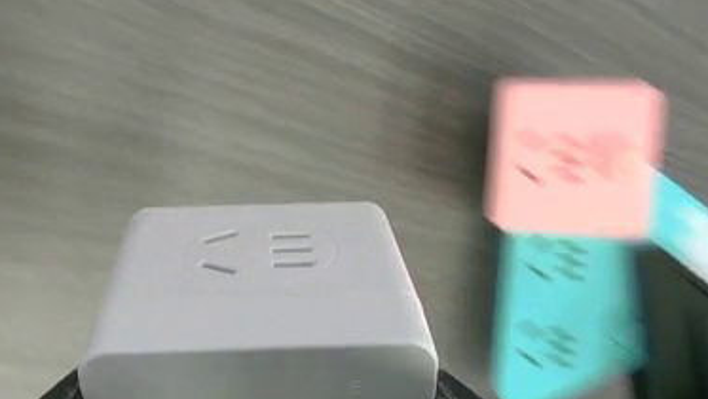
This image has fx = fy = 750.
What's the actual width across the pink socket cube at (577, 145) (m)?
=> roughly 0.063 m
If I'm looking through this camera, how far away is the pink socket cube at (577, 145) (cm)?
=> roughly 28.7 cm
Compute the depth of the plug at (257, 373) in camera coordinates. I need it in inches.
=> roughly 4.8 in
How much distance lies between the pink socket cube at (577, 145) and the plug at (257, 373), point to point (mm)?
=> roughly 215 mm
